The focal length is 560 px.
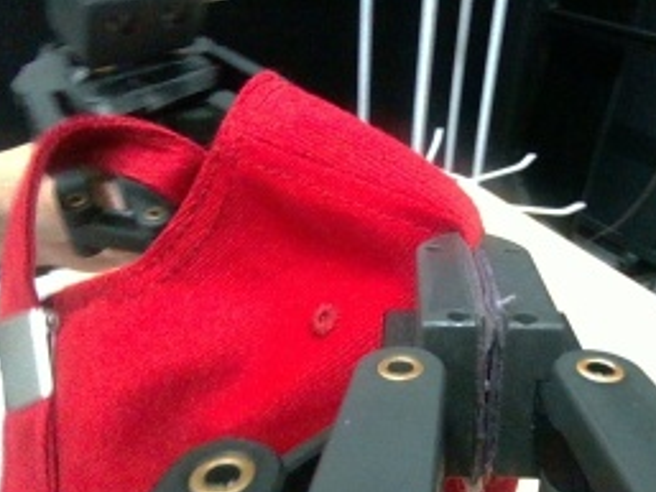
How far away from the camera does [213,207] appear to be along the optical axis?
12.4 centimetres

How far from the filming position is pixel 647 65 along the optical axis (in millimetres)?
1450

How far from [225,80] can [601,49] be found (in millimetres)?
1589

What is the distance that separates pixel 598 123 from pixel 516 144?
9.87 inches

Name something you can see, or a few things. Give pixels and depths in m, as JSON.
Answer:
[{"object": "cap", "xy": [259, 322], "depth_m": 0.134}]

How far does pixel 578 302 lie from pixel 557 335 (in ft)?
1.945

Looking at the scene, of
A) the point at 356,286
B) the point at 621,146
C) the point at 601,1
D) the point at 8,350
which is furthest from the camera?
the point at 621,146

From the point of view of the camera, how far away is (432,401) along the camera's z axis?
65mm

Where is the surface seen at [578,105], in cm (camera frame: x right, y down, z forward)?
(76.3, -43.1, 160.6)

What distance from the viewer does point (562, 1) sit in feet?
4.926

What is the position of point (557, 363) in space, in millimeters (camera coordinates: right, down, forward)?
(31, 16, 71)

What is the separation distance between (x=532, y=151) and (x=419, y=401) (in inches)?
72.60

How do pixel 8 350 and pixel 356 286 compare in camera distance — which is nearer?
pixel 8 350

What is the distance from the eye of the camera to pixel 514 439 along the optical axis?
8.0 centimetres

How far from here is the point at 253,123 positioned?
119 millimetres

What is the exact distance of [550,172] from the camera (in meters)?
1.753

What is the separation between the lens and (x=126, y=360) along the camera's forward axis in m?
0.116
